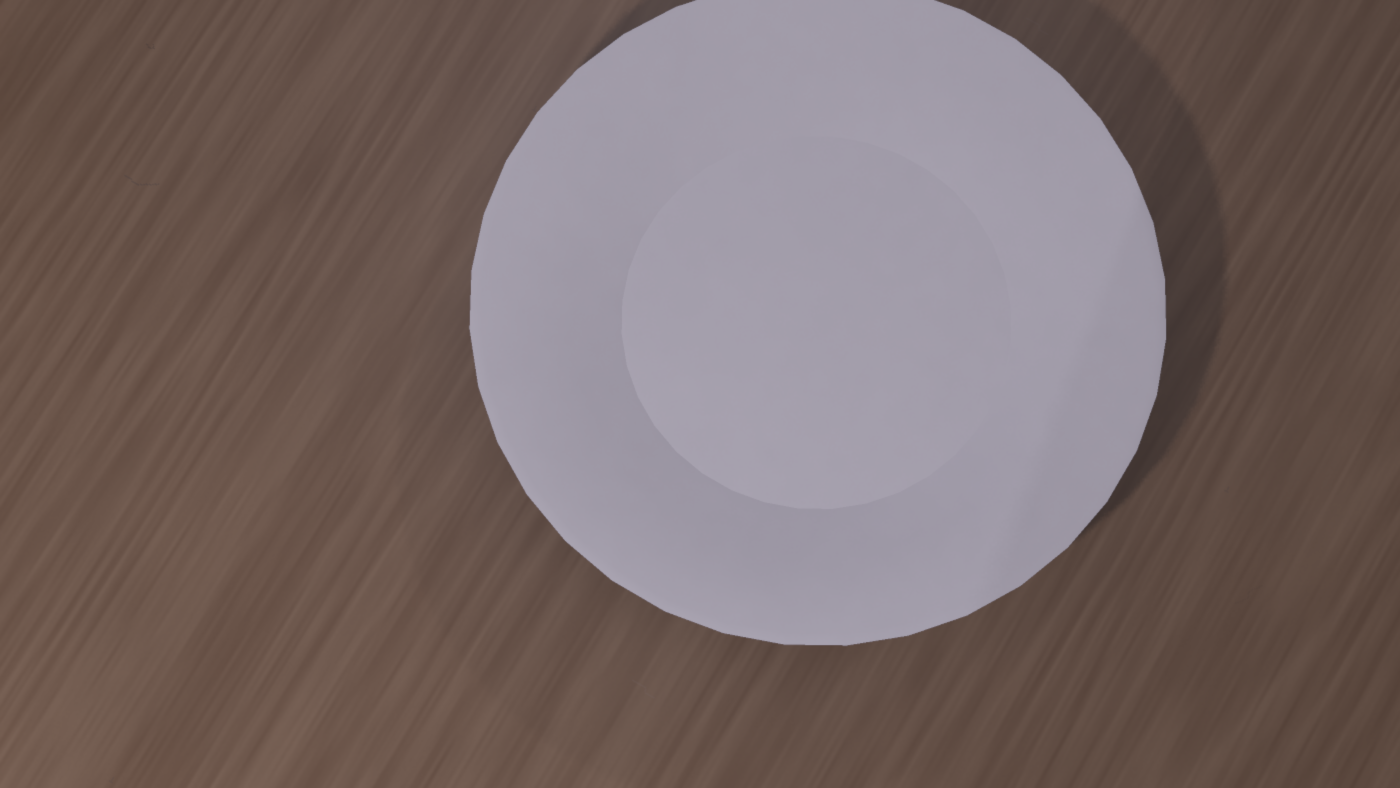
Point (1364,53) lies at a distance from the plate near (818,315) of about 0.17 m.
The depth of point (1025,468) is 0.97 m.
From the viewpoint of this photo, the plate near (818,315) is 0.98 m away.
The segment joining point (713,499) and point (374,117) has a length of 0.14 m.
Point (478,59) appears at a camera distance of 1.01 m.
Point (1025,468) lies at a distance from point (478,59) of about 0.19 m.
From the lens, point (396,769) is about 0.96 m away.
